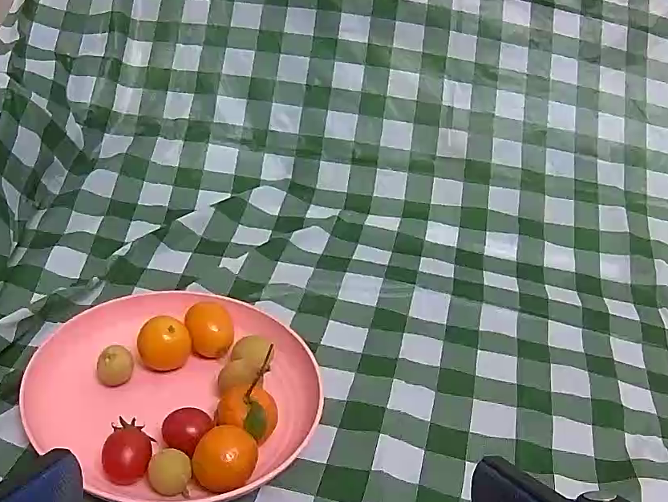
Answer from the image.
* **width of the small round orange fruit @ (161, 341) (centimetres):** 3.8
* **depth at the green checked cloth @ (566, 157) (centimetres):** 58.3
